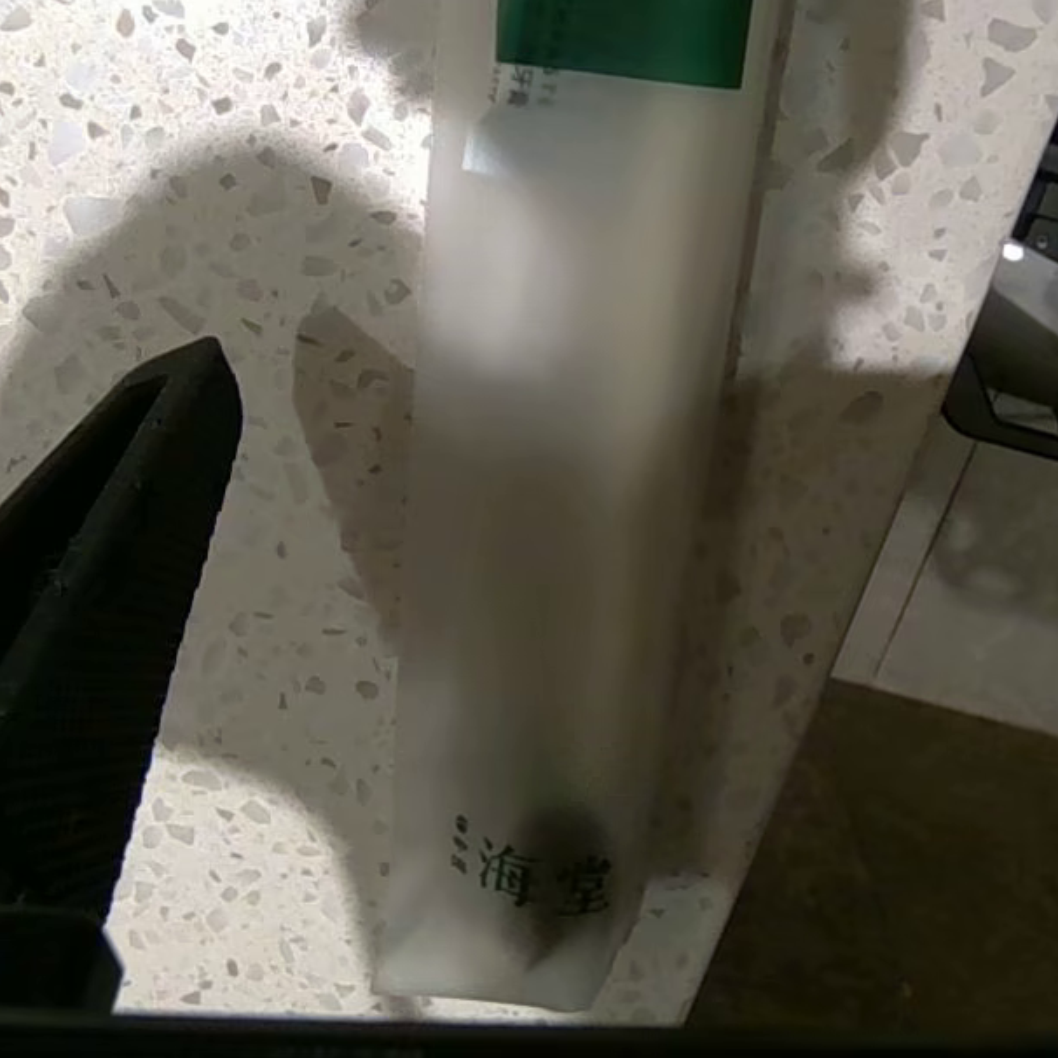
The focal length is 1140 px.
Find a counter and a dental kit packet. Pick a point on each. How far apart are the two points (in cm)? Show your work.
Counter: pixel (175, 61), depth ≈ 13.3 cm
Dental kit packet: pixel (575, 501), depth ≈ 13.8 cm
Difference across the image ≈ 7.0 cm
Depth difference = 13.8 - 13.3 = 0.5 cm
Total distance = sqrt(difference across the image^2 + depth difference^2) = sqrt(7.0^2 + 0.5^2) = 7.0 cm
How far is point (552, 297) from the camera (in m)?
0.131
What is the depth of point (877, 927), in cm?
84.3
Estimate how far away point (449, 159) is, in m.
0.131
